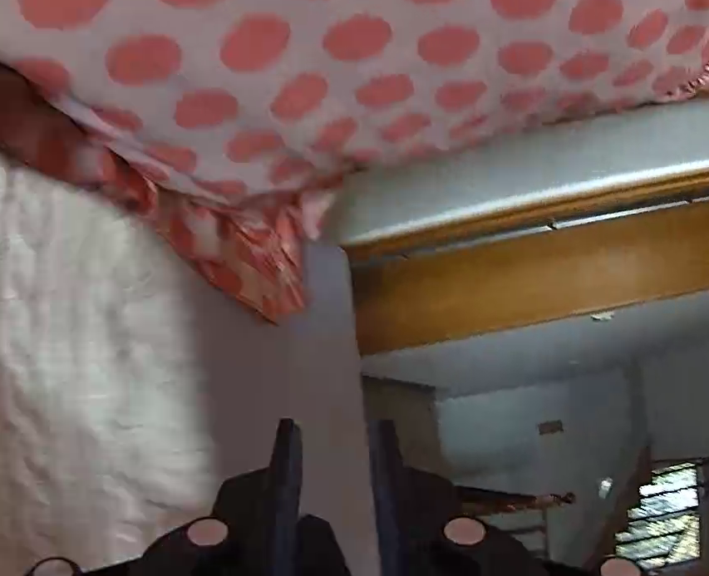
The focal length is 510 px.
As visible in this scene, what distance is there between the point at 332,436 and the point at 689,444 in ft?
13.391

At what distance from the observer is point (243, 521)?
77 mm

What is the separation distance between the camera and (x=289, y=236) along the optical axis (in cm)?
36.9

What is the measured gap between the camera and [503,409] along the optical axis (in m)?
3.970

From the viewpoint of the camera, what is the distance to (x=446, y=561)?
0.233 feet

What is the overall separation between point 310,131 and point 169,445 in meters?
0.162

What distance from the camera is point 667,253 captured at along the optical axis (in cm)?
130.3

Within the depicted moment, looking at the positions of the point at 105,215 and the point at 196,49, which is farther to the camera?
the point at 105,215

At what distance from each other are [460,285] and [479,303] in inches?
2.99

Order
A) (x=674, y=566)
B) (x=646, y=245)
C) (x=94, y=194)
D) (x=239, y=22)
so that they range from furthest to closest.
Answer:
(x=674, y=566)
(x=646, y=245)
(x=94, y=194)
(x=239, y=22)

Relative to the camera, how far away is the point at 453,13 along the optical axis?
5.82 inches

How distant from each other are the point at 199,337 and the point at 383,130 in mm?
152

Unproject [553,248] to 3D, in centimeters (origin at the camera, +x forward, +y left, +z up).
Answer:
(138.2, -57.2, 11.7)

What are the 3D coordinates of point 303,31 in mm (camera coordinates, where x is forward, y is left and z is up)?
(143, 15, 80)

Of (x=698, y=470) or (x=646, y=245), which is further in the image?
(x=698, y=470)

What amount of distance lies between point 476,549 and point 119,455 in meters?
0.177

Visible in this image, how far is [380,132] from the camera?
21.9cm

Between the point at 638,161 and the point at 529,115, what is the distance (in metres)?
0.340

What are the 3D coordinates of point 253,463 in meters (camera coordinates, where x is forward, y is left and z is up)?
(0.300, 0.063, -0.110)

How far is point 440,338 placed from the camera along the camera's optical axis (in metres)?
1.461

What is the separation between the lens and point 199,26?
0.420 ft

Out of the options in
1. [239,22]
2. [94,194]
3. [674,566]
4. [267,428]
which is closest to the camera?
[239,22]
